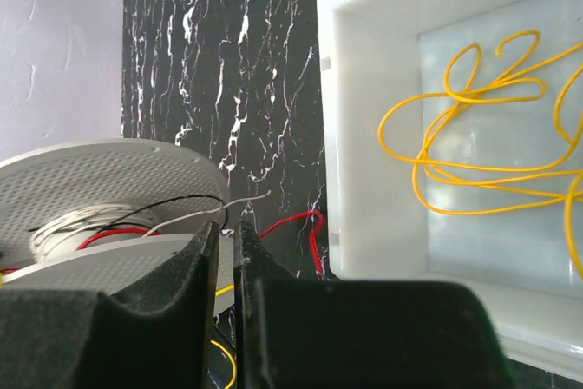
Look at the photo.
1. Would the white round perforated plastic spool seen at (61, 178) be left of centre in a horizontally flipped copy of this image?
no
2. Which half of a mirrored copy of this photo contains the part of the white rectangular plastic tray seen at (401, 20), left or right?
left
